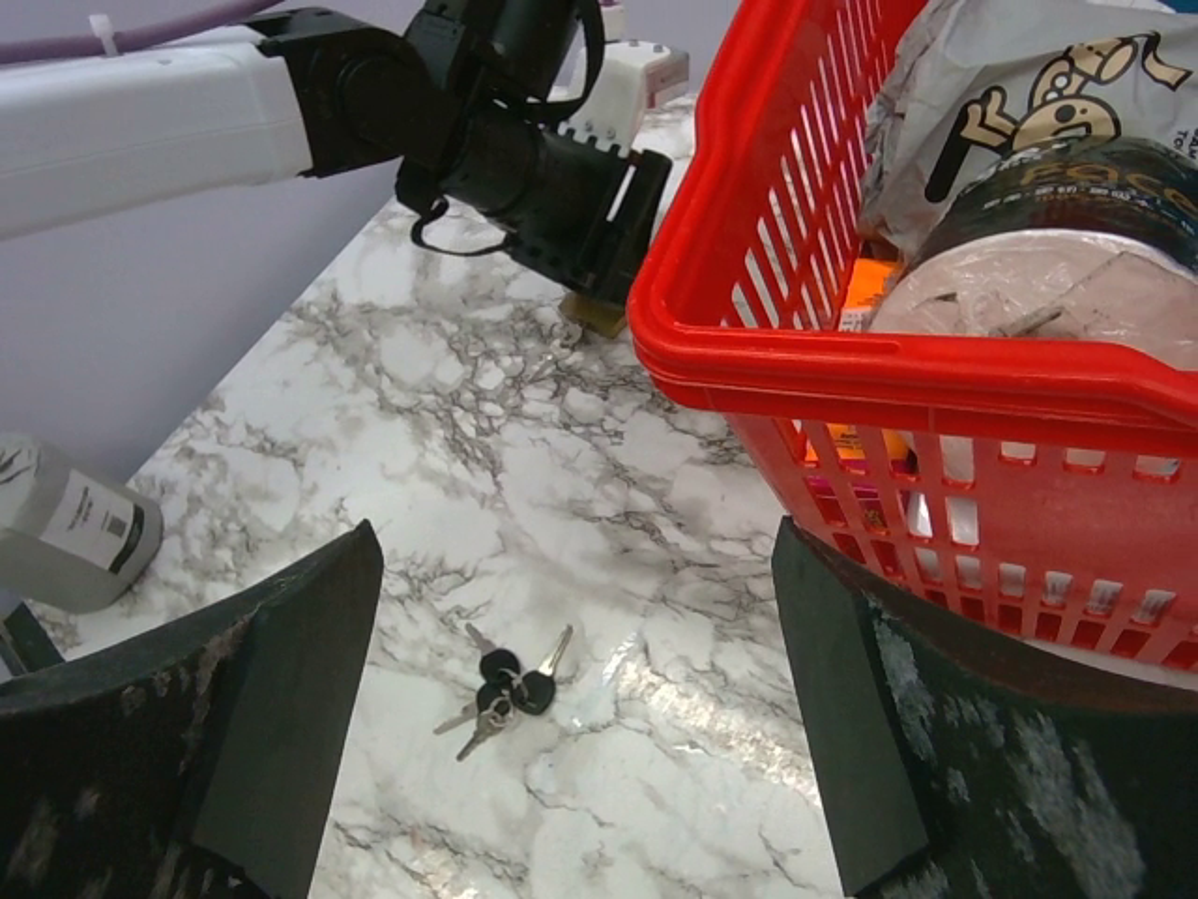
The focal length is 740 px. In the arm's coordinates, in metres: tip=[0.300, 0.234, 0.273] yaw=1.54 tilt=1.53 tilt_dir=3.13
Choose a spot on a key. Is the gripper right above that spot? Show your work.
Key: pixel (534, 692)
Spot straight below the gripper: (776, 812)
Gap right in the image ~ -0.124 m
Gap up in the image ~ 0.070 m
Image right, in the arm's axes = (cos(yaw), sin(yaw)) = (cos(1.54), sin(1.54)) = (0.031, 1.000)
Image up, in the arm's axes = (-sin(yaw), cos(yaw)) = (-1.000, 0.031)
Move = gap right * image right + gap up * image up = -0.124 * (0.031, 1.000) + 0.070 * (-1.000, 0.031) = (-0.074, -0.122) m
Goal = tip + move = (0.300, 0.234) + (-0.074, -0.122) = (0.226, 0.112) m
Distance to move = sqrt((-0.074)**2 + (-0.122)**2) = 0.143 m
Lined up (within 0.02 m)? 0.143 >= 0.02, so no
